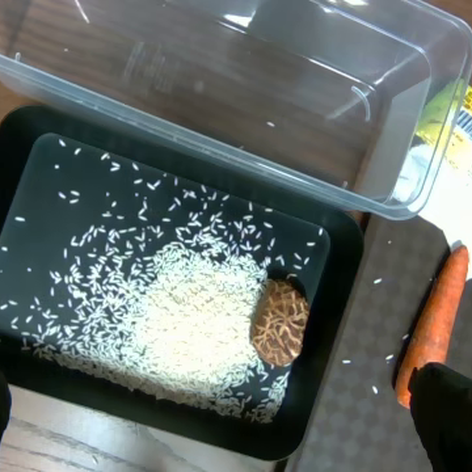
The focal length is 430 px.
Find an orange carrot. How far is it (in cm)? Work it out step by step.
Pixel: (434, 327)
Edges: (419, 321), (449, 332)
Apparent size = sqrt((449 - 419)^2 + (332 - 321)^2) = 32 px
Physical size: about 2.4 cm
Distance from the camera = focal length * physical size / apparent size = 430 * 2.4 / 32 = 32.2 cm
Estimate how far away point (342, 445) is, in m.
0.342
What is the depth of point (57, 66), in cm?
33.0
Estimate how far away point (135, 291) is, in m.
0.329
